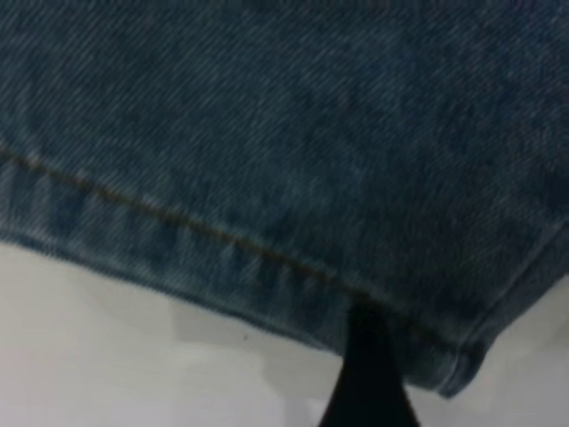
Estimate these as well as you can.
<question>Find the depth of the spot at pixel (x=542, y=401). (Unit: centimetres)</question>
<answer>12.6 centimetres.</answer>
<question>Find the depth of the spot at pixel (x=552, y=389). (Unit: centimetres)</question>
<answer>12.5 centimetres.</answer>
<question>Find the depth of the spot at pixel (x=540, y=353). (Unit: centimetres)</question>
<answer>12.2 centimetres.</answer>
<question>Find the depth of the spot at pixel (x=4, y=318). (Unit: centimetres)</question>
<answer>12.8 centimetres.</answer>
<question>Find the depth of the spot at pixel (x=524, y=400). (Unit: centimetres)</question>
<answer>12.7 centimetres.</answer>
